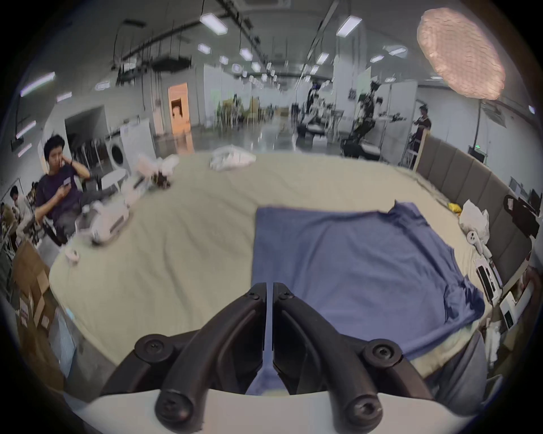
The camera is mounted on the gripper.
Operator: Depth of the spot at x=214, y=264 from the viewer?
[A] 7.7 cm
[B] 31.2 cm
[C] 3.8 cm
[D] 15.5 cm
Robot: B
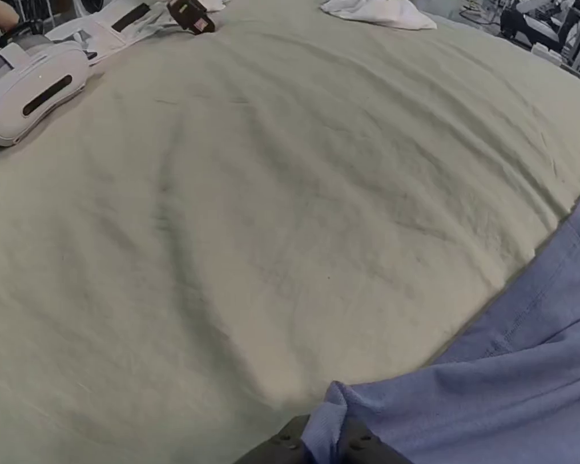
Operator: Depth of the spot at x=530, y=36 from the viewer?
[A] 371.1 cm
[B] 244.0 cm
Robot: B
